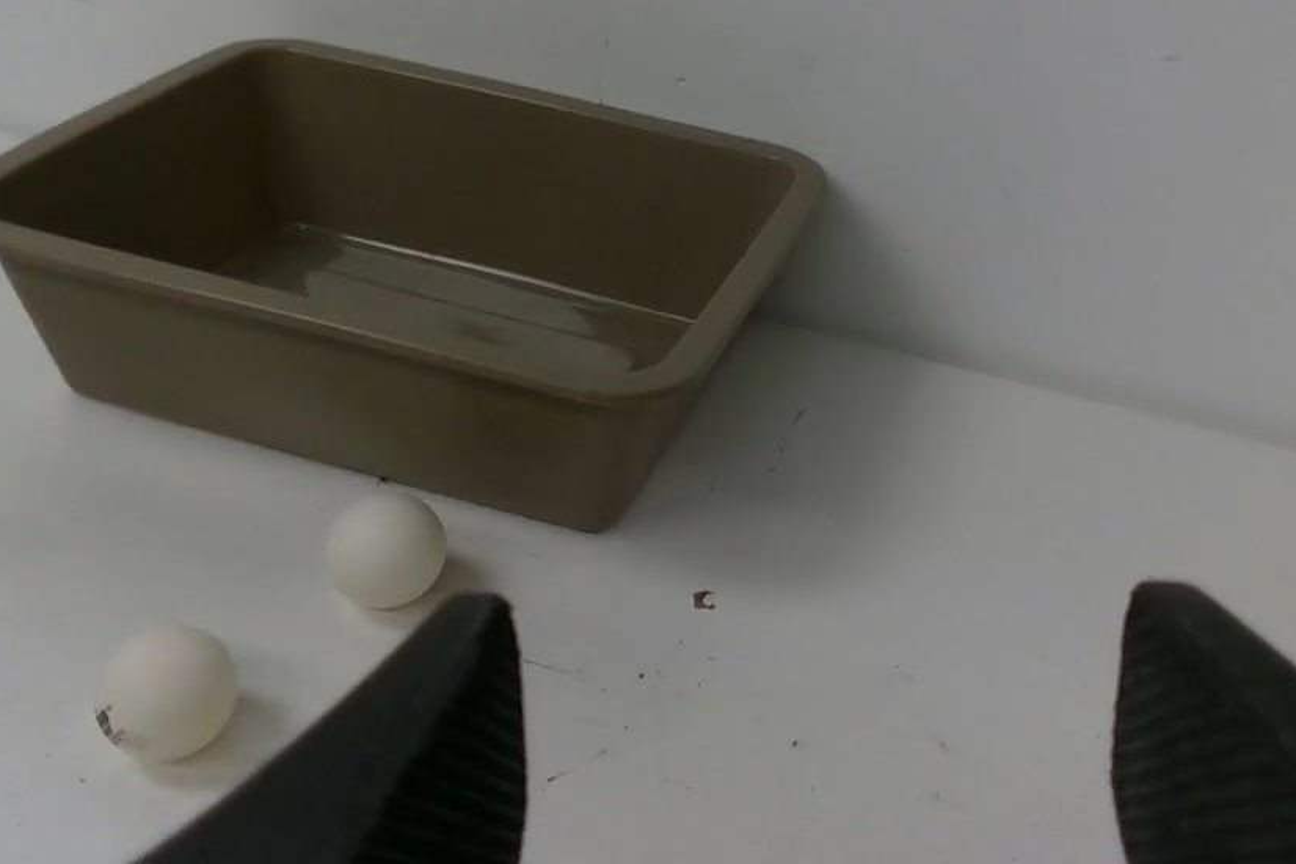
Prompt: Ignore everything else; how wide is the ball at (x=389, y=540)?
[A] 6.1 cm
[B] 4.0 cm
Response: B

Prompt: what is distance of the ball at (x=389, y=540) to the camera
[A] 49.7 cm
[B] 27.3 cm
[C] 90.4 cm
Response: A

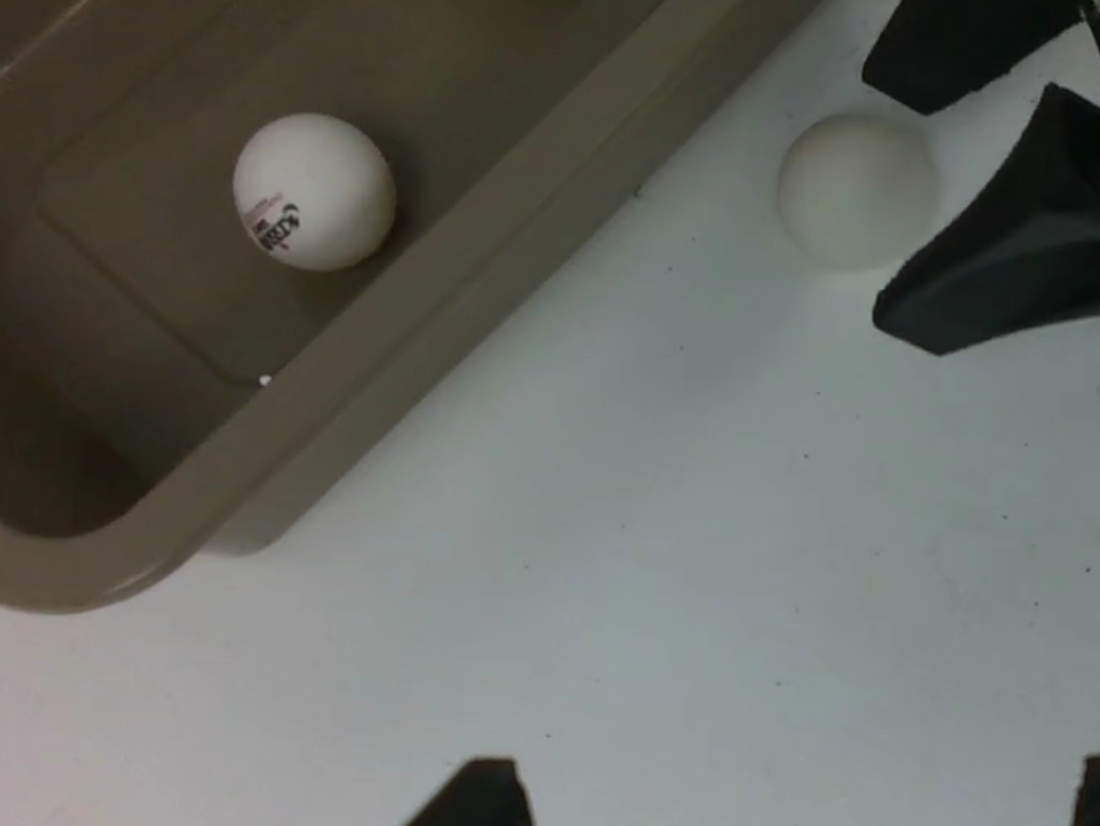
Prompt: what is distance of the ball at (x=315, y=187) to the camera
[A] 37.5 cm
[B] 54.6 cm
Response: A

